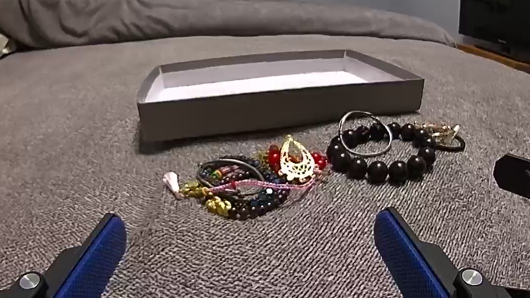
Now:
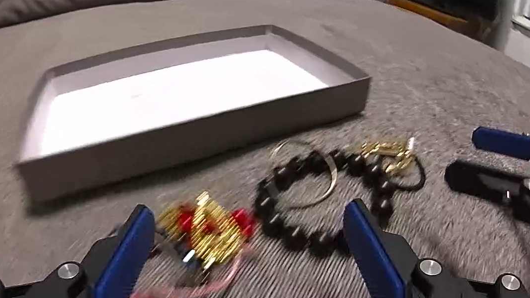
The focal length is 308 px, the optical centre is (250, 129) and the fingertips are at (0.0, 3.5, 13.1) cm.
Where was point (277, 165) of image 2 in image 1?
[347, 129]
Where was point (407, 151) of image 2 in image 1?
[451, 129]
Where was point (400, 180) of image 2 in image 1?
[442, 143]
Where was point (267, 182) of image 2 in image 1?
[338, 138]
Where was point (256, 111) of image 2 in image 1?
[332, 92]
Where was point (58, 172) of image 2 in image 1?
[174, 117]
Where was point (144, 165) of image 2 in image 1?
[243, 121]
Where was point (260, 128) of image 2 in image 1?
[335, 110]
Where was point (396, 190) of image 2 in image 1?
[438, 149]
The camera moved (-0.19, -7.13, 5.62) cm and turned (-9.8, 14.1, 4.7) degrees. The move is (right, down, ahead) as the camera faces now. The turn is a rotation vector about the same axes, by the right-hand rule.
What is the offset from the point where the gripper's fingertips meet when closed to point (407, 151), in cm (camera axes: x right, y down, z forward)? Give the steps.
In image 1: (451, 129)
Lens distortion: large, but it has little effect on this depth
Corrected for the turn = (451, 129) rotated by (9.8, -14.1, -4.7) degrees = (356, 67)
Shift in y = 67 - 151 = -84 px
Pixels from centre = 67 - 129 = -62 px
Depth = (focal length · move down - pixels from centre · move ahead) / shift = (308 · (-7.13) - (-62) · 5.62) / (-84) = (-2196.04 - (-348.44)) / (-84) = -1847.6 / (-84) = 22.0 cm
Right of the camera ≈ 12.3 cm
Down from the camera ≈ 1.8 cm
Offset = (right, down, depth) - fingertips = (12.3, 1.8, 22.0) - (0.0, 3.5, 13.1) = (12.3, -1.7, 8.9) cm
Would closing now pinch that exact spot? no
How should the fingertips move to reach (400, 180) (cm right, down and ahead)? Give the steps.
In image 1: (442, 143)
Lens distortion: large, but it has little effect on this depth
Corrected for the turn = (442, 143) rotated by (9.8, -14.1, -4.7) degrees = (349, 80)
Shift in y = 80 - 180 = -100 px
Pixels from centre = 80 - 129 = -49 px
Depth = (focal length · move down - pixels from centre · move ahead) / shift = (308 · (-7.13) - (-49) · 5.62) / (-100) = (-2196.04 - (-275.38)) / (-100) = -1920.66 / (-100) = 19.2 cm
Right of the camera ≈ 10.3 cm
Down from the camera ≈ 3.6 cm
Offset = (right, down, depth) - fingertips = (10.3, 3.6, 19.2) - (0.0, 3.5, 13.1) = (10.3, 0.1, 6.1) cm
Would closing now pinch that exact spot? no
